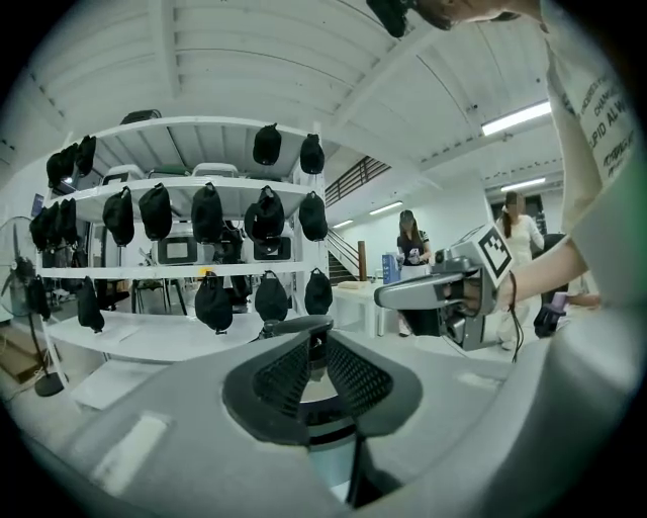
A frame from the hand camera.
Operator: I want to know how far point column 194, row 206 is from the camera. Use cm. Answer in JSON.
Robot: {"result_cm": 50.7}
Operator: Does point column 363, row 119 appear closer to the camera than point column 327, row 291 in this picture? Answer in JSON.
Robot: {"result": false}
Operator: depth from camera for point column 407, row 192
Use cm. Answer in JSON.
Robot: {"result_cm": 389.0}
Operator: Say the depth of point column 385, row 189. Use cm. Answer in JSON.
Robot: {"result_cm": 391.7}
Operator: Point column 196, row 147 is less than 42 centimetres from camera, true? Answer in JSON.
Robot: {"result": false}
Operator: Camera-to-point column 332, row 298 range, in cm? Answer in JSON.
Robot: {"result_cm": 76.3}
